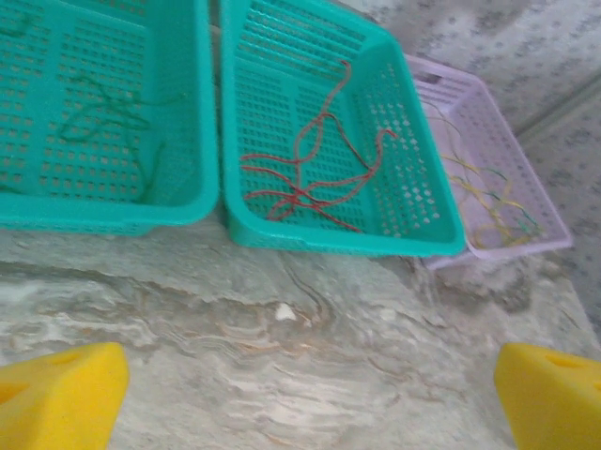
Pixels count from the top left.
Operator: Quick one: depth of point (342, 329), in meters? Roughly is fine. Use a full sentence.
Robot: The range from the camera to point (342, 329) is 0.39 m.
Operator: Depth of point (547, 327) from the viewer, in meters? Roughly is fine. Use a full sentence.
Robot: Point (547, 327) lies at roughly 0.57 m from the camera.
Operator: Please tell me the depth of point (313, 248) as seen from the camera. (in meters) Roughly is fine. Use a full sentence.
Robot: In this image, the depth of point (313, 248) is roughly 0.41 m.
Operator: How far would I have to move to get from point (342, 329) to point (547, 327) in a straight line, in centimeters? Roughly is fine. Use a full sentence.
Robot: Going straight from point (342, 329) to point (547, 327) covers 38 cm.
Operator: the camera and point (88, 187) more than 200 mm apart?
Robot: yes
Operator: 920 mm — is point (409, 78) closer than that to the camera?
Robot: yes
